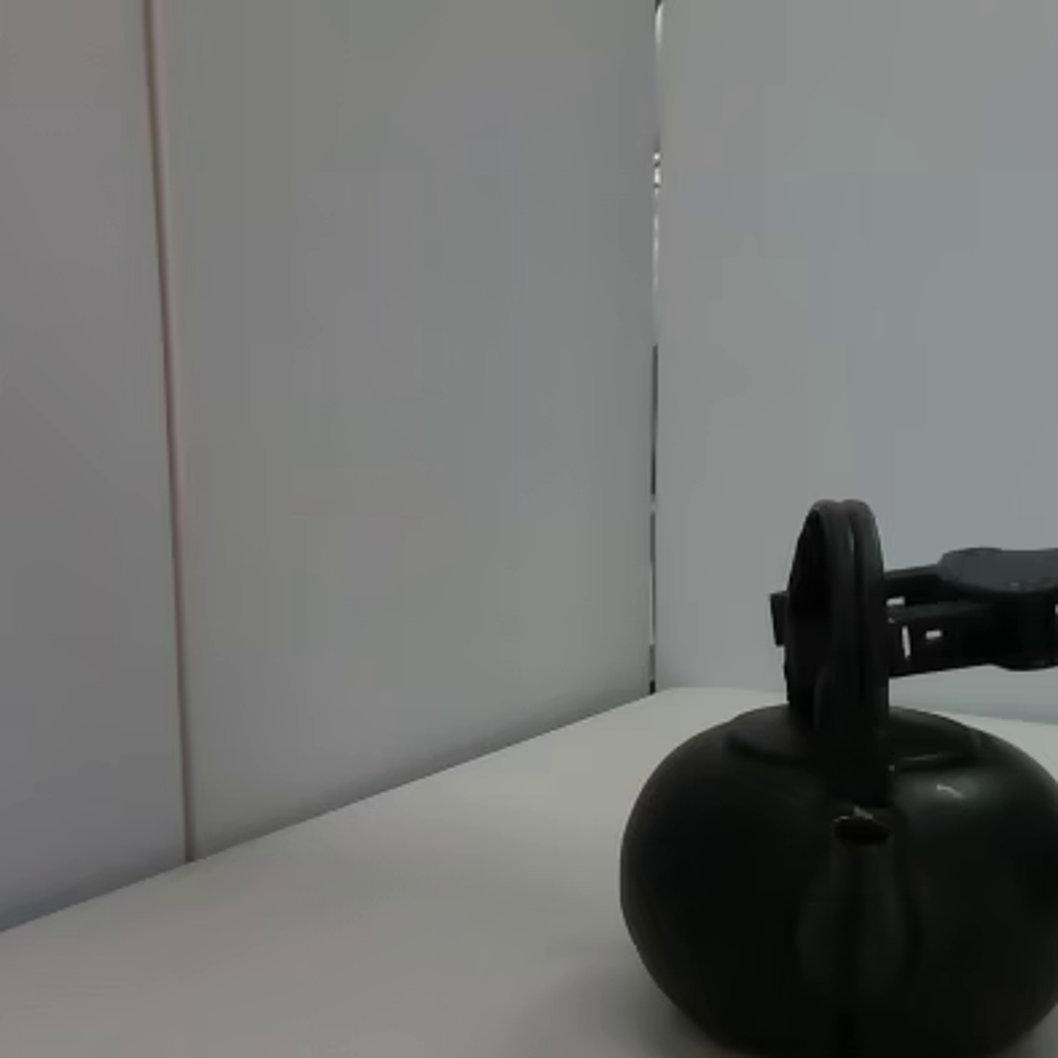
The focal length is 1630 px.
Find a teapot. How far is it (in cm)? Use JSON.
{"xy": [860, 887], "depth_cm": 42.2}
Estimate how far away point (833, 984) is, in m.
0.433
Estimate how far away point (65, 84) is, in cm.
59.3
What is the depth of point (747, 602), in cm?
98.5
